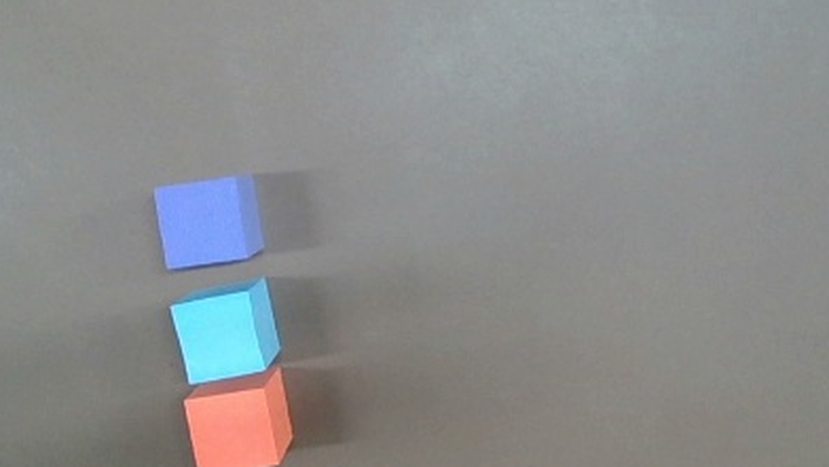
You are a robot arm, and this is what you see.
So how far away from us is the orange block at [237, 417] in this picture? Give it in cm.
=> About 60 cm
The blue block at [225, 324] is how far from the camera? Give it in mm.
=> About 602 mm
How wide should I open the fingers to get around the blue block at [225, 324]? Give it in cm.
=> About 7 cm
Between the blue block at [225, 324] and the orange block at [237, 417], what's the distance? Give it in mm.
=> About 70 mm
